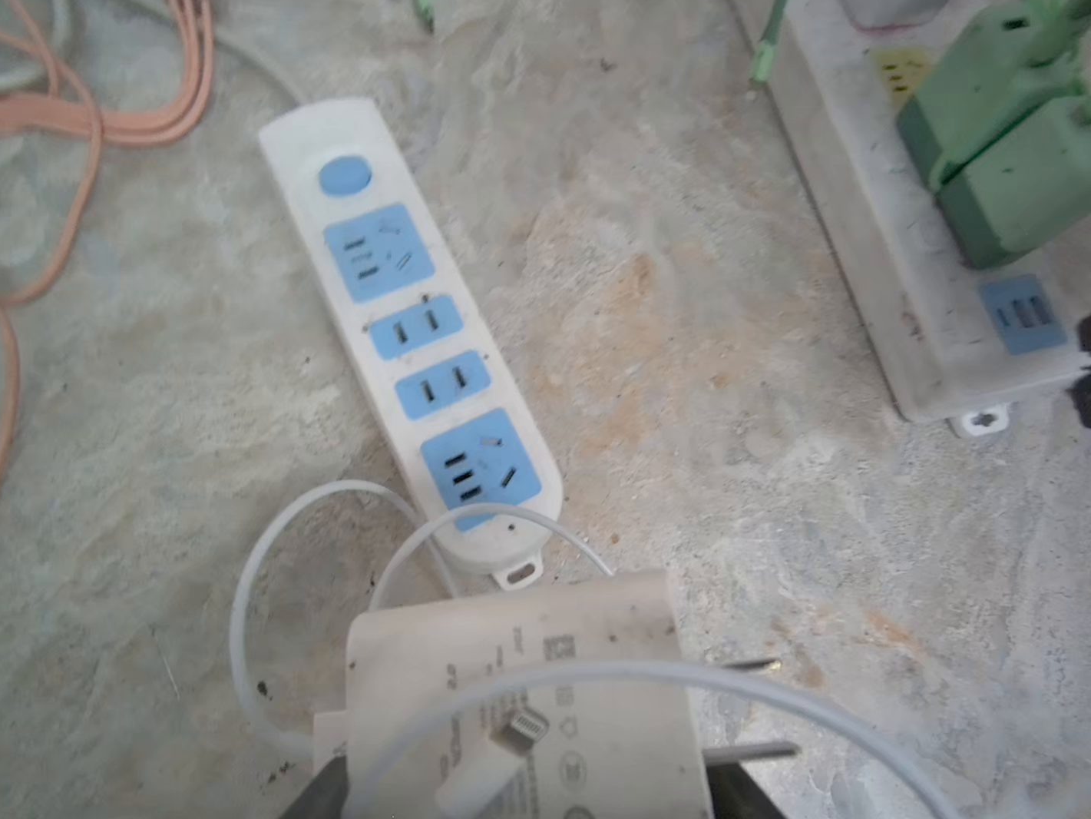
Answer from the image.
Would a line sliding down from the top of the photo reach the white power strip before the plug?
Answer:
Yes.
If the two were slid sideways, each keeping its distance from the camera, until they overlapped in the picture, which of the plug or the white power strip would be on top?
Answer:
The plug.
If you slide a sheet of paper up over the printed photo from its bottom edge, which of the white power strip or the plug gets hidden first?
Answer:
The plug.
